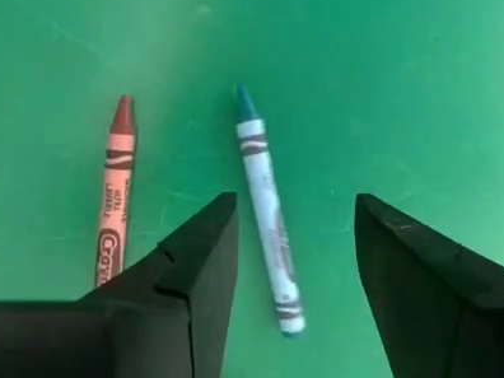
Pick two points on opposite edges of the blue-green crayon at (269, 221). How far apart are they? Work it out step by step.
Actual span ~ 9.4 cm
Endpoints: (241, 85), (293, 335)
Span in pixels = sqrt((293 - 241)**2 + (335 - 85)**2) = 255 px
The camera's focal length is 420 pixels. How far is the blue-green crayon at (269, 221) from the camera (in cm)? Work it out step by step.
Distance = focal length * actual span / span in pixels = 420 * 9.4 / 255 = 15.5 cm
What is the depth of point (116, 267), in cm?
13.8
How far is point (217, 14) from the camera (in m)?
0.145
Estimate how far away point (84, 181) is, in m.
0.139
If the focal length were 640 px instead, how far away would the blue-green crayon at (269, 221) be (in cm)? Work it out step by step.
Distance = focal length * actual span / span in pixels = 640 * 9.4 / 255 = 23.6 cm
